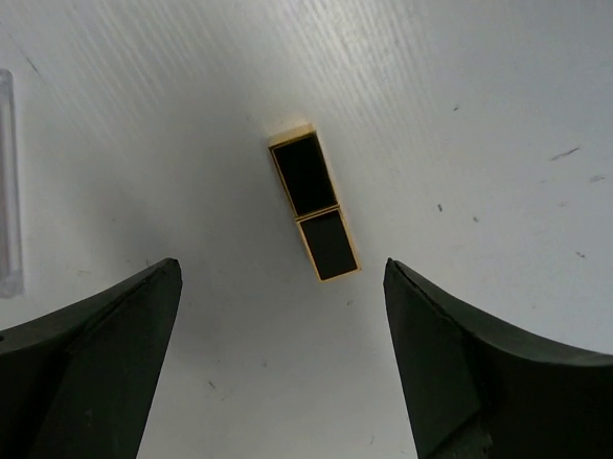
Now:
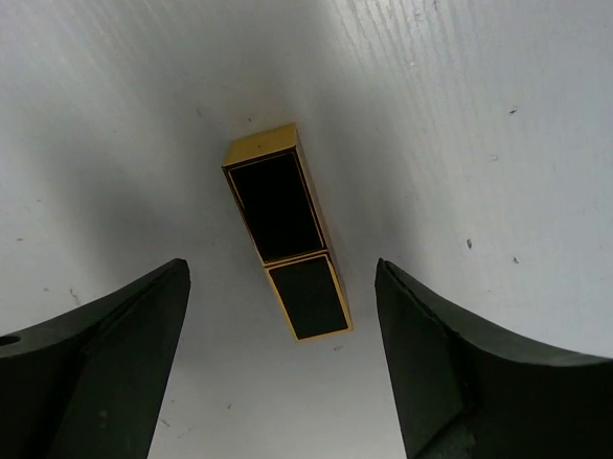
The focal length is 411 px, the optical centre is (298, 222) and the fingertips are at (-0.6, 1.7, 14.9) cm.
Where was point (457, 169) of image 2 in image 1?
[424, 152]
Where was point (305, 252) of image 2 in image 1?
[325, 207]
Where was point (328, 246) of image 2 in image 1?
[339, 203]
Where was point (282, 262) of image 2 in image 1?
[309, 216]
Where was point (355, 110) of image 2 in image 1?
[351, 112]
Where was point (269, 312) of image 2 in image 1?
[298, 258]
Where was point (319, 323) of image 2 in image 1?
[337, 264]
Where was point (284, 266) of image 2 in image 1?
[310, 218]
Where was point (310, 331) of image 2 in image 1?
[330, 273]
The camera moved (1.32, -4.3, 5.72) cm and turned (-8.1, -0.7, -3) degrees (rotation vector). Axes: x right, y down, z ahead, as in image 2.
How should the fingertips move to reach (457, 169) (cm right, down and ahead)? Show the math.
In image 1: (424, 152)
Lens distortion: small
Corrected for the turn = (424, 152) rotated by (8.1, 0.7, 3) degrees = (439, 97)
Disparity in y = 97 − 169 = -72 px
Pixels from centre = 97 − 222 = -125 px
Depth = (focal length × move down − pixels from centre × move ahead) / disparity = (411 × (-4.3) − (-125) × 5.72) / (-72) = (-1767.3 − (-715)) / (-72) = -1052.3 / (-72) = 14.6 cm
Right of the camera = (x − centre x) × depth / focal length = (457 − 298) × 14.6 / 411 = 5.6 cm
Down from the camera = (y − centre y) × depth / focal length = (169 − 222) × 14.6 / 411 = -1.9 cm
From the fingertips = (right, down, depth) − fingertips = (5.6, -1.9, 14.6) − (-0.6, 1.7, 14.9) = (6.2, -3.6, -0.3) cm
Between the fingers? no
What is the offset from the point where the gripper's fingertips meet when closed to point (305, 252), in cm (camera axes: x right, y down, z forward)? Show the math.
In image 1: (325, 207)
Lens distortion: small
Corrected for the turn = (325, 207) rotated by (8.1, 0.7, 3) degrees = (333, 150)
Disparity in y = 150 − 252 = -102 px
Pixels from centre = 150 − 222 = -72 px
Depth = (focal length × move down − pixels from centre × move ahead) / disparity = (411 × (-4.3) − (-72) × 5.72) / (-102) = (-1767.3 − (-411.84)) / (-102) = -1355.46 / (-102) = 13.3 cm
Right of the camera = (x − centre x) × depth / focal length = (305 − 298) × 13.3 / 411 = 0.2 cm
Down from the camera = (y − centre y) × depth / focal length = (252 − 222) × 13.3 / 411 = 1.0 cm
From the fingertips = (right, down, depth) − fingertips = (0.2, 1.0, 13.3) − (-0.6, 1.7, 14.9) = (0.8, -0.7, -1.6) cm
Between the fingers? maybe
